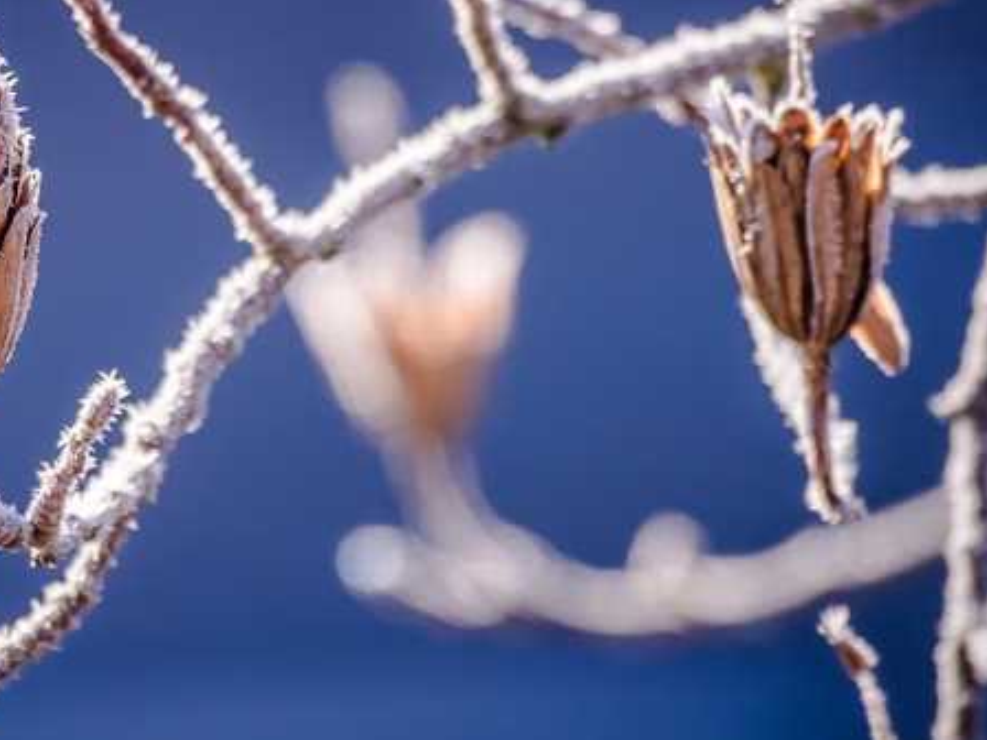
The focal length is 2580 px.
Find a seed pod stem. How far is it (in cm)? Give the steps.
Position in the image: (820, 441)
Endpoints: (811, 344), (831, 523)
Size in the image = sqrt((831 - 811)^2 + (523 - 344)^2) = 180 px
Real size ≈ 2.4 cm
Distance = focal length * real size / size in the image = 2580 * 2.4 / 180 = 34.4 cm
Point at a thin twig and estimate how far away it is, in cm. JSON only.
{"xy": [131, 56], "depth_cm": 35.6}
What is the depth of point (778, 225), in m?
0.335
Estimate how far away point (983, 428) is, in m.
0.365
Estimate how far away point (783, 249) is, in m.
0.336
